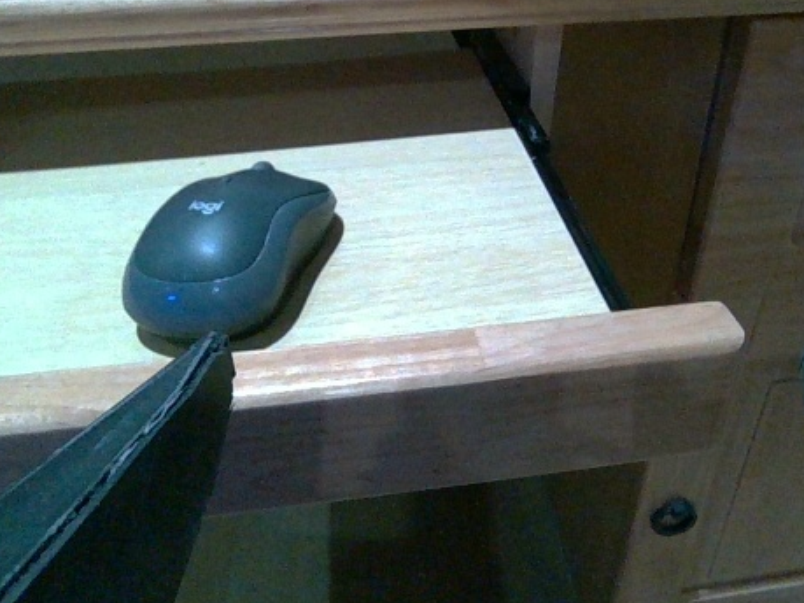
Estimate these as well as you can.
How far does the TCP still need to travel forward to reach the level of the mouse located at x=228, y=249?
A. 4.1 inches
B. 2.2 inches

A.

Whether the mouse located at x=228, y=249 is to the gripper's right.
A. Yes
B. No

B.

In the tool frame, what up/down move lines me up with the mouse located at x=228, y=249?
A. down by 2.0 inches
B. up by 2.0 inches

A.

